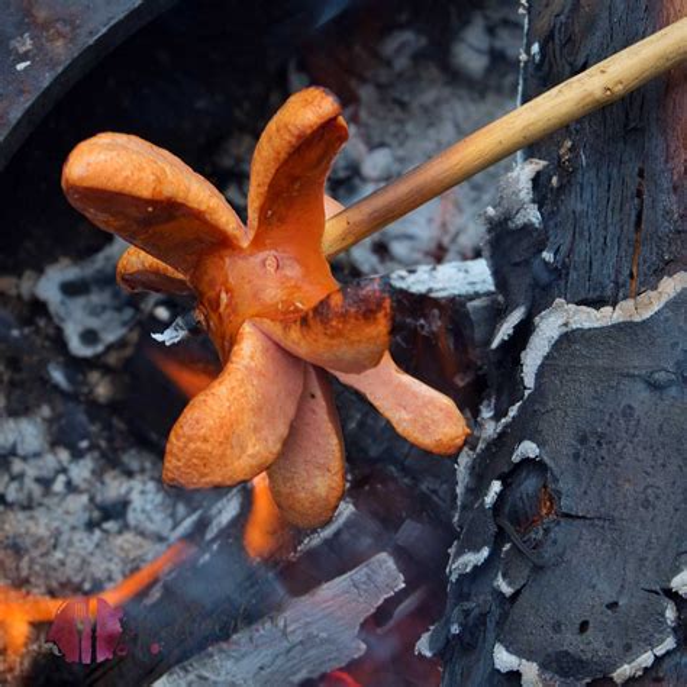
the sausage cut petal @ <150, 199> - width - 2.1 centimetres.
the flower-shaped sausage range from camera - 32.8 centimetres.
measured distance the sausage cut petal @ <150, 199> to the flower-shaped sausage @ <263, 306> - 3.9 centimetres.
